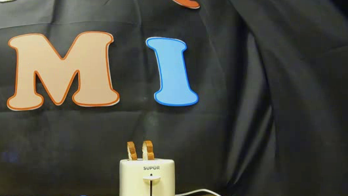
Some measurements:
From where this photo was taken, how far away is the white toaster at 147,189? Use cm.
42.3

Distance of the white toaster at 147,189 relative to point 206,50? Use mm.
679

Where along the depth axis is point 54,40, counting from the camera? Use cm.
65.8

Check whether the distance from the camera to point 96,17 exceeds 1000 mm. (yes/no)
No.

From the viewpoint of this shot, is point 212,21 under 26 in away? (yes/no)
No.

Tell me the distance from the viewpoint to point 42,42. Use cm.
63.0

